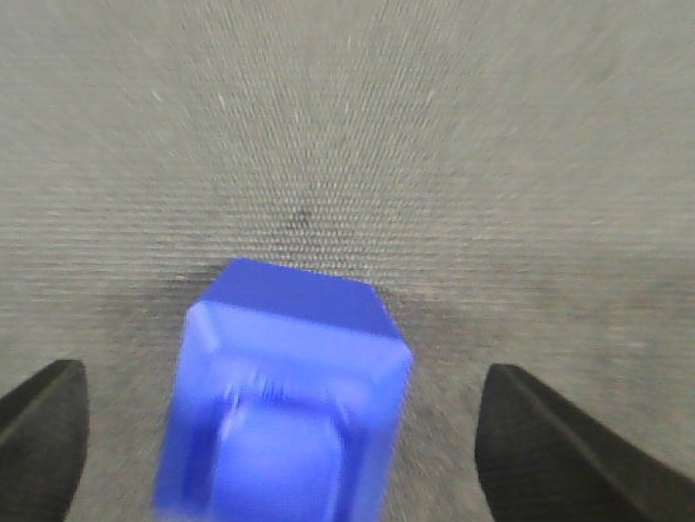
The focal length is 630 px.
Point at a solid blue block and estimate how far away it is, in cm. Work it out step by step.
Location: (294, 366)
Edges: (175, 383), (396, 427)
Span in the image = √((396 - 175)² + (427 - 383)²) = 225 px
Physical span ≈ 4.6 cm
Depth = focal length × physical span / span in the image = 630 × 4.6 / 225 = 12.9 cm
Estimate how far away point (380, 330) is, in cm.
13.7
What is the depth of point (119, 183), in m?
0.202
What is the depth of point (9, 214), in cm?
20.5
